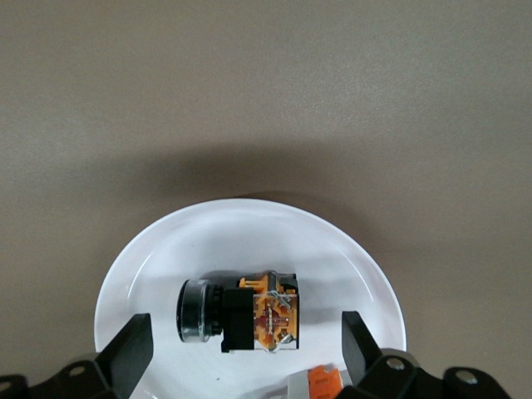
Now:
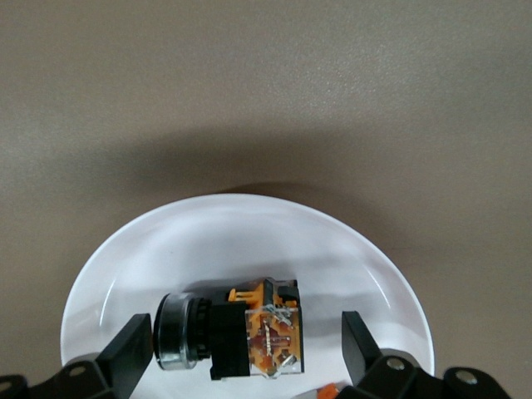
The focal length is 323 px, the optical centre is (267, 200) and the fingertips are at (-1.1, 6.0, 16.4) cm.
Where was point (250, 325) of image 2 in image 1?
[257, 307]
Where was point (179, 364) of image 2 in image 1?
[197, 337]
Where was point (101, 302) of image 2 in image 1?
[129, 287]
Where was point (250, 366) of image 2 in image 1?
[254, 342]
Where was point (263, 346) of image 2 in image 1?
[266, 325]
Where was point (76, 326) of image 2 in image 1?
[108, 308]
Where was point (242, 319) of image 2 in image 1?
[250, 302]
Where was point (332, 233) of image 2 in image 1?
[327, 235]
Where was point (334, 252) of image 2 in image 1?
[328, 251]
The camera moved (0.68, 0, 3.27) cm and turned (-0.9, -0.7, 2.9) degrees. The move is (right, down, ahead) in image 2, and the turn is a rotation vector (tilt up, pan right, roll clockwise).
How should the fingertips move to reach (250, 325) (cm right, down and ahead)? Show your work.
Match in image 1: (257, 307)
Lens distortion: small
Corrected for the turn = (257, 307) rotated by (0.9, 0.7, -2.9) degrees = (266, 302)
Parallax in y = 302 - 325 = -23 px
Pixels from centre = 302 - 200 = 102 px
Depth = (focal length · move down - pixels from centre · move ahead) / parallax = (323 · 0 - 102 · 3.27) / (-23) = (0 - 333.54) / (-23) = -333.54 / (-23) = 14.5 cm
Right of the camera = (x - centre x) · depth / focal length = (250 - 267) · 14.5 / 323 = -0.8 cm
Down from the camera = (y - centre y) · depth / focal length = (325 - 200) · 14.5 / 323 = 5.6 cm
From the fingertips = (right, down, depth) - fingertips = (-0.8, 5.6, 14.5) - (-1.1, 6.0, 16.4) = (0.3, -0.4, -1.9) cm
Is that point where the fingertips would close? yes
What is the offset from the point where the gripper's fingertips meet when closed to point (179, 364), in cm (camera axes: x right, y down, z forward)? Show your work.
Match in image 1: (197, 337)
Lens distortion: small
Corrected for the turn = (197, 337) rotated by (0.9, 0.7, -2.9) degrees = (208, 334)
Parallax in y = 334 - 364 = -30 px
Pixels from centre = 334 - 200 = 134 px
Depth = (focal length · move down - pixels from centre · move ahead) / parallax = (323 · 0 - 134 · 3.27) / (-30) = (0 - 438.18) / (-30) = -438.18 / (-30) = 14.6 cm
Right of the camera = (x - centre x) · depth / focal length = (179 - 267) · 14.6 / 323 = -4.0 cm
Down from the camera = (y - centre y) · depth / focal length = (364 - 200) · 14.6 / 323 = 7.4 cm
From the fingertips = (right, down, depth) - fingertips = (-4.0, 7.4, 14.6) - (-1.1, 6.0, 16.4) = (-2.9, 1.4, -1.8) cm
Is that point where the fingertips would close? maybe
